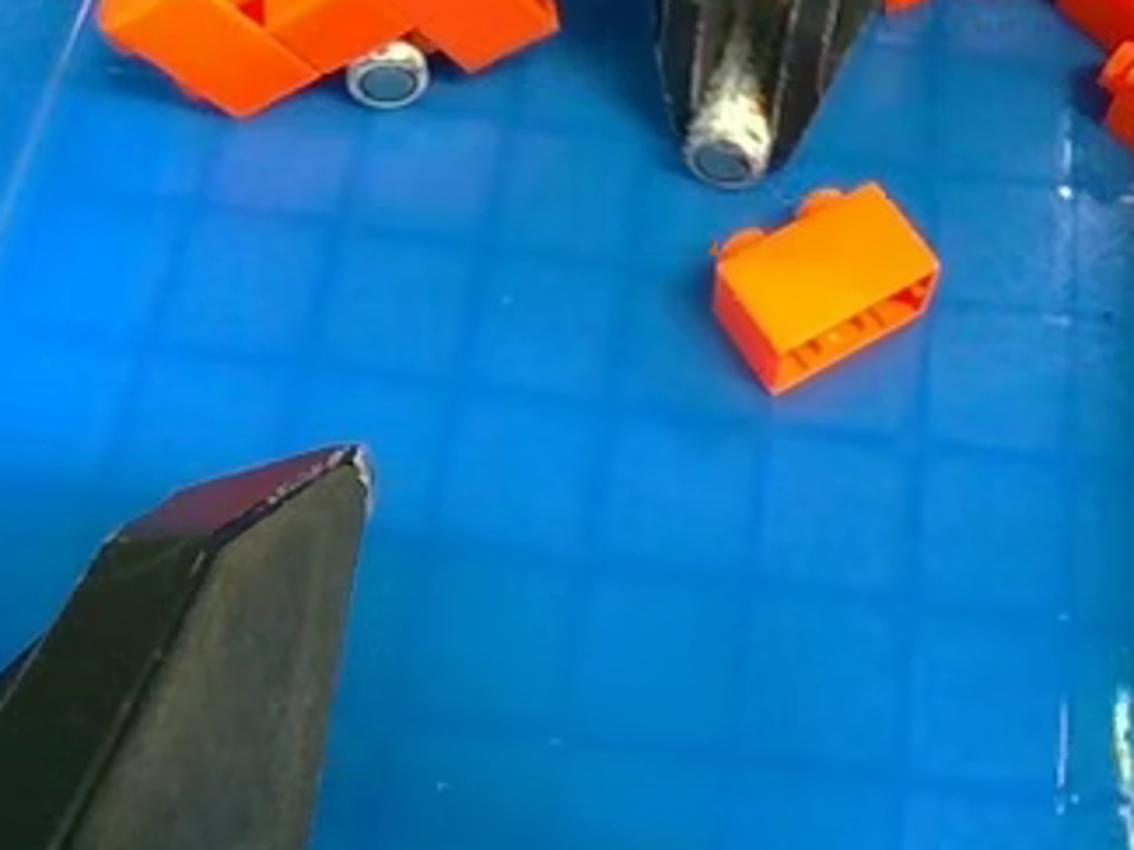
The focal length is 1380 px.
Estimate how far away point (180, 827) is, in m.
0.07
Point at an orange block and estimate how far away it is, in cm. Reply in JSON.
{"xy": [838, 281], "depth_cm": 20.6}
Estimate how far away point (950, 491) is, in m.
0.21
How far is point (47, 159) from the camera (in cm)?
22.3
